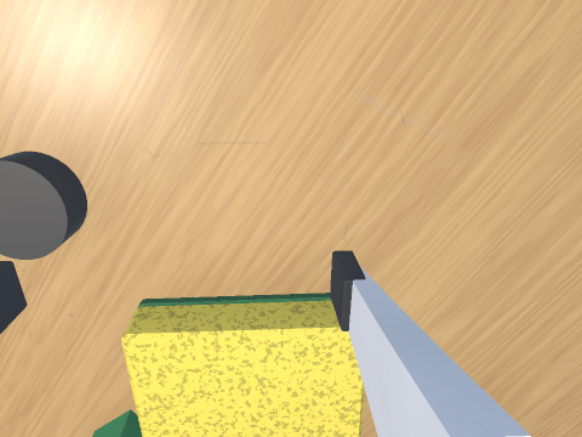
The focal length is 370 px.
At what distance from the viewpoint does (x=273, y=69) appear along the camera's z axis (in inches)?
6.03

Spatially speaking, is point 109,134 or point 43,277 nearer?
point 109,134

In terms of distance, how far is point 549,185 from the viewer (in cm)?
18.2

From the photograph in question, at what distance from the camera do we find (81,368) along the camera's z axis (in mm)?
202

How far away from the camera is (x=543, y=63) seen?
16.1cm

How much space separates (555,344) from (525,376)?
0.03m

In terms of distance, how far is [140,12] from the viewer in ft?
0.46

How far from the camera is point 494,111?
167mm

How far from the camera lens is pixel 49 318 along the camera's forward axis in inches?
7.42

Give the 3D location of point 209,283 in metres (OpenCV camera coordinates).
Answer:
(-0.043, 0.034, 0.188)

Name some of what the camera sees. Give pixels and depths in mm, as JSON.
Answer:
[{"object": "cap", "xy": [23, 204], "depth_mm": 145}, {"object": "sponge", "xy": [243, 368], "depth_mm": 170}]

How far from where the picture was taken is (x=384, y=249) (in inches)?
7.39

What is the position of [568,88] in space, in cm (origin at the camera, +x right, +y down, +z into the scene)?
(11.6, -5.5, 16.6)

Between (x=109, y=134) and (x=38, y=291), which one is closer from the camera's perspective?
(x=109, y=134)

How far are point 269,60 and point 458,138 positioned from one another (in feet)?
0.29

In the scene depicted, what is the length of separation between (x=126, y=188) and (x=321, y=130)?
0.09 metres

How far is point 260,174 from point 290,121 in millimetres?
27
